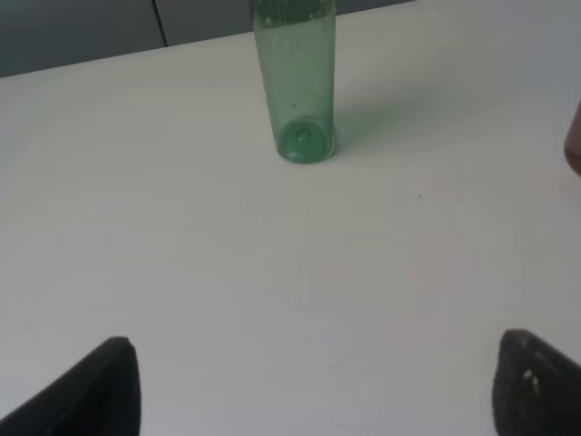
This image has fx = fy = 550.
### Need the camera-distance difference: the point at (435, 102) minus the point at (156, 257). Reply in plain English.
The point at (435, 102) is 10.6 centimeters farther back.

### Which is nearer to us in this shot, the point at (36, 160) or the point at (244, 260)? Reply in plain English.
I'd say the point at (244, 260).

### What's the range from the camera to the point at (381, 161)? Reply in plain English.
It's about 51.1 centimeters away.

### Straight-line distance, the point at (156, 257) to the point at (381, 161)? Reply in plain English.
I'd say 22.0 centimeters.

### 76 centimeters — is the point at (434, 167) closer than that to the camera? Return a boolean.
true

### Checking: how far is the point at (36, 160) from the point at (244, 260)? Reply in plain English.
Close to 25.0 centimeters.

